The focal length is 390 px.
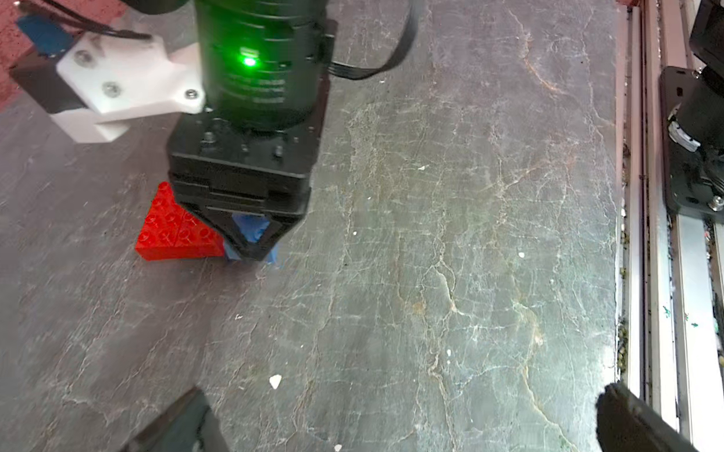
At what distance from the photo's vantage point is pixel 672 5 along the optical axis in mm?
481

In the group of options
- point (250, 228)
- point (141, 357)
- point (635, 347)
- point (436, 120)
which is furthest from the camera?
point (436, 120)

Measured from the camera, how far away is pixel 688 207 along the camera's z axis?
0.319m

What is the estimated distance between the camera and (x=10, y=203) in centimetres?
43.1

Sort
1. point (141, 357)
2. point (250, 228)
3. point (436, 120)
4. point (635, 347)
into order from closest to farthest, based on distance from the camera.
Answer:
point (250, 228)
point (635, 347)
point (141, 357)
point (436, 120)

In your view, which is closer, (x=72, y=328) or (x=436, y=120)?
(x=72, y=328)

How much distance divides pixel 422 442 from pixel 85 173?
413 mm

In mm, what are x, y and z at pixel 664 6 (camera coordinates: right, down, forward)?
(427, -290, 483)

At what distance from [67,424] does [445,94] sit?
0.427 metres

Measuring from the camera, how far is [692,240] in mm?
314

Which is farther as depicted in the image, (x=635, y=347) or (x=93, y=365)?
(x=93, y=365)

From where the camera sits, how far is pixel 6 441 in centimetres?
31.3

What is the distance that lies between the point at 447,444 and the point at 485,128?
0.282m

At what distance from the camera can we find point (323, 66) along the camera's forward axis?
18.7 cm

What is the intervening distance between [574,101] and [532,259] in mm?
205

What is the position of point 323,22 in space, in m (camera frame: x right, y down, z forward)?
(-0.016, -0.084, 0.167)

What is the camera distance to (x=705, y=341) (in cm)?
27.6

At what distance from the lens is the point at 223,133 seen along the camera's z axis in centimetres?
19.6

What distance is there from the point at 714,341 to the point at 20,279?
1.864ft

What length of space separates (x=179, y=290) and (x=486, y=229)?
0.268 meters

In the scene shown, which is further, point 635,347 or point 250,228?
point 635,347

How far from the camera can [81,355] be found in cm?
33.9

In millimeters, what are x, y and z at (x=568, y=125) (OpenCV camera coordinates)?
(225, -102, 396)
